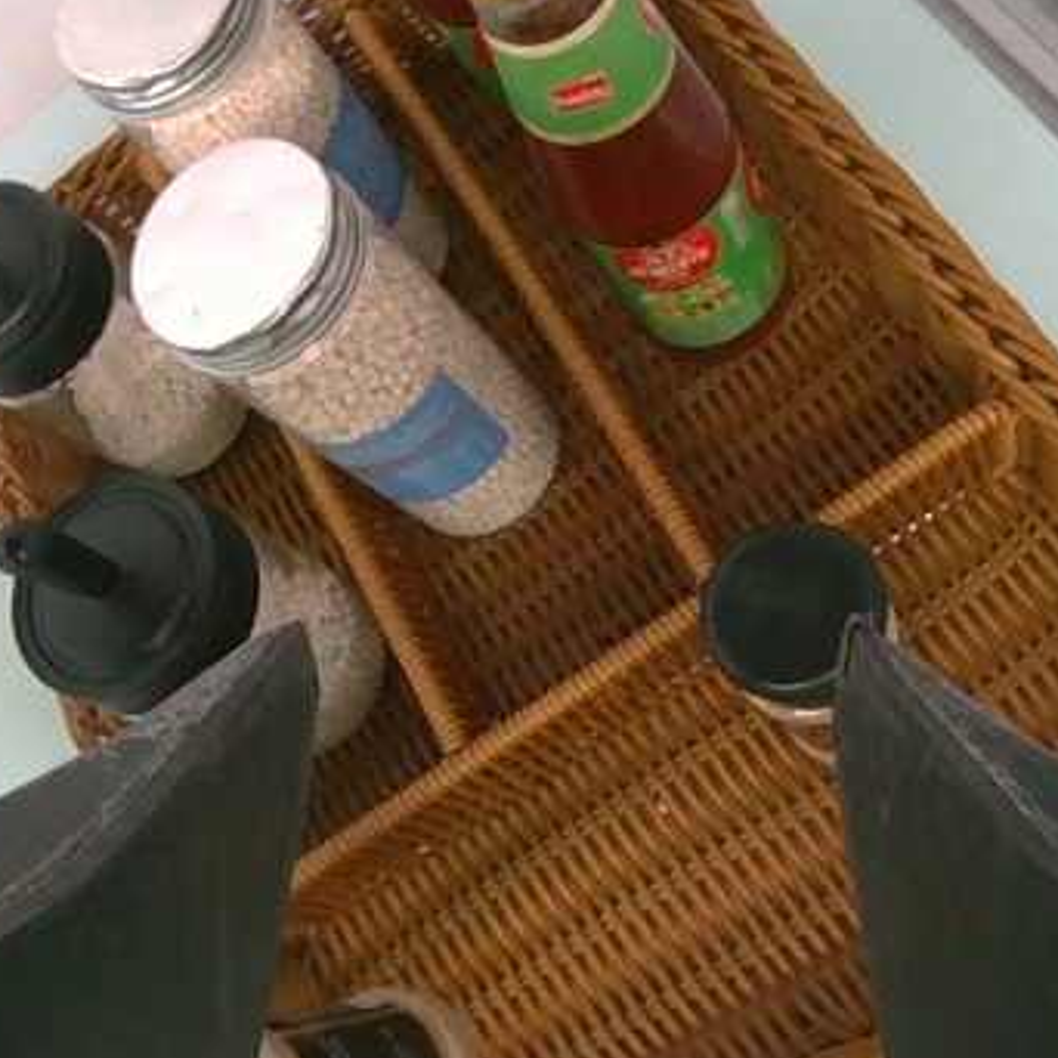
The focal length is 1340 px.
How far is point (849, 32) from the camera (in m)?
0.469
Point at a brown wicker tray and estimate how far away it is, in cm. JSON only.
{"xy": [576, 855], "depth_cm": 39.9}
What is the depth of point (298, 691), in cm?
14.1
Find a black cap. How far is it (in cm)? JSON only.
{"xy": [140, 576], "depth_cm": 34.4}
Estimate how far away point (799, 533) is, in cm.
29.5
